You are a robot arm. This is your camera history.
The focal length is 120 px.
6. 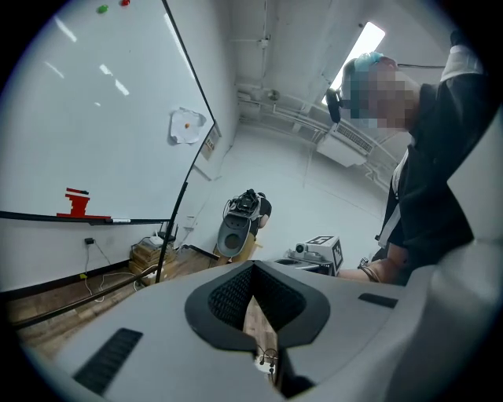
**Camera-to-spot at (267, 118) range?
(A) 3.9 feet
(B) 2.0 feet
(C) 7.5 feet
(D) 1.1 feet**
(C)

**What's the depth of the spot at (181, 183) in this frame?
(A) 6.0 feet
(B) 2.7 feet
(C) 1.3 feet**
(B)

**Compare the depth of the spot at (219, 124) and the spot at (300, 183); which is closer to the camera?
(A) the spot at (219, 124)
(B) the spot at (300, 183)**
(A)

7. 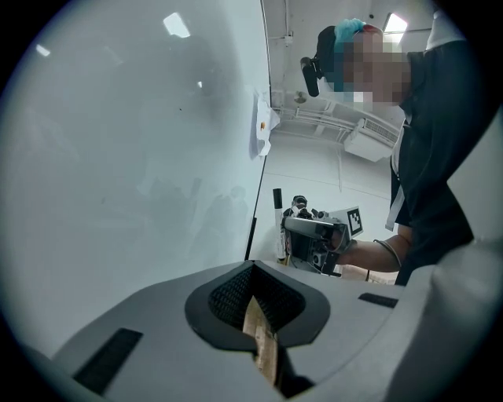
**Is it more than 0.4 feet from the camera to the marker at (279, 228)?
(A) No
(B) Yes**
(B)

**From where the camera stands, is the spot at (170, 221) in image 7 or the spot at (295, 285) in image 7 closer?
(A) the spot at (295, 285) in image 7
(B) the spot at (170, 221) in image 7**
(A)

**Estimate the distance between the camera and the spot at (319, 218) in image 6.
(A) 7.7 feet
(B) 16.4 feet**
(A)

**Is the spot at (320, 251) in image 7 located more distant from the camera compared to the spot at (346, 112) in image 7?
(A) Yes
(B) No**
(B)

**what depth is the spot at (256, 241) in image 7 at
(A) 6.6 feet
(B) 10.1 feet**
(A)

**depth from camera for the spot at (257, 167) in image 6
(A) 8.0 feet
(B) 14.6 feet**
(A)

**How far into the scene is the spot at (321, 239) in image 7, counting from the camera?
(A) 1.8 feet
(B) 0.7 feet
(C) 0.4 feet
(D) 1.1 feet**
(B)

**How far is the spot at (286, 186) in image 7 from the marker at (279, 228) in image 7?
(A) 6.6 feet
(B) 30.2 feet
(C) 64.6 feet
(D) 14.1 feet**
(A)

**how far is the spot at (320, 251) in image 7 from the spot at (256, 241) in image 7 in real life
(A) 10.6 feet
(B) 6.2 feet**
(B)

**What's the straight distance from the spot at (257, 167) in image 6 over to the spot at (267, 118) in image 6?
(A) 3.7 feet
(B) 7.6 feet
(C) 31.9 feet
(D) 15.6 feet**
(A)

